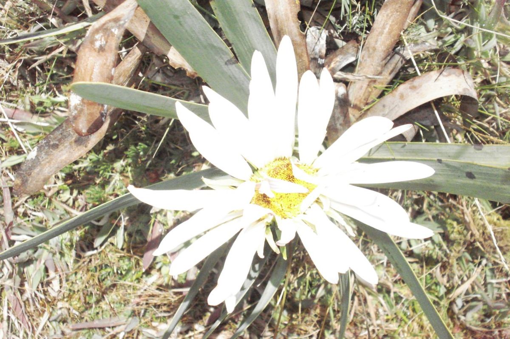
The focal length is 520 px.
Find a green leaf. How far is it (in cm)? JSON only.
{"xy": [135, 99], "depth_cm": 12.4}
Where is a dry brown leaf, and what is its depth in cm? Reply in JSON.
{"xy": [69, 139], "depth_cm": 15.7}
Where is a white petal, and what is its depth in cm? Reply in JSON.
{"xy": [286, 97], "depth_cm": 12.7}
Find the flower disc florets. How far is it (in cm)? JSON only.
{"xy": [280, 199], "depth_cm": 13.6}
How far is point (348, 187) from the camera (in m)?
0.127
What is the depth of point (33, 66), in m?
0.193
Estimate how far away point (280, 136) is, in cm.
13.4
